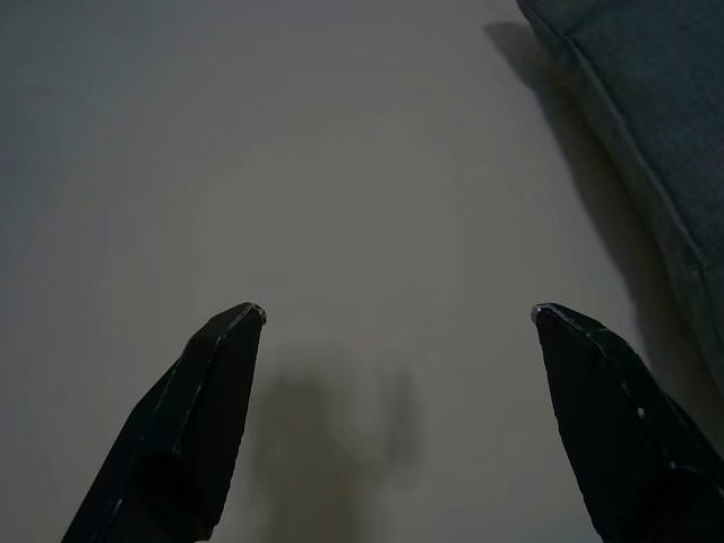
Prompt: Is the pillow seen at (645, 113) less than 51 cm out from the lens? (Y/N)
Response: Y

Prompt: Is point (226, 460) less than 4 cm out from the lens? (Y/N)
Response: N

Prompt: Is point (364, 360) less than 20 cm out from the lens? (Y/N)
Response: N

Prompt: Is point (455, 474) less than 40 cm out from the lens? (Y/N)
Response: Y

